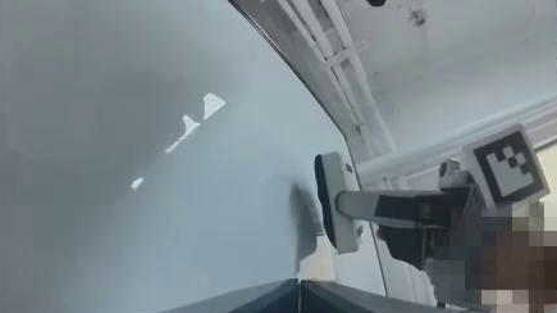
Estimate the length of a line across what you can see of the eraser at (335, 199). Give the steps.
Real size ≈ 10.9 cm
Opposite edges: (326, 154), (347, 252)
Size in pixels = √((347 - 326)² + (252 - 154)²) = 100 px
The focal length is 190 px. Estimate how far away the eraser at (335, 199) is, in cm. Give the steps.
Distance from the camera = focal length × real size / size in pixels = 190 × 10.9 / 100 = 20.7 cm
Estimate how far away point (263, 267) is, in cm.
14.6
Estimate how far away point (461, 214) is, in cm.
12.8
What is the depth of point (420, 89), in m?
2.17
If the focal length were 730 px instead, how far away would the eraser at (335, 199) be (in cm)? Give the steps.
Distance from the camera = focal length × real size / size in pixels = 730 × 10.9 / 100 = 79.6 cm
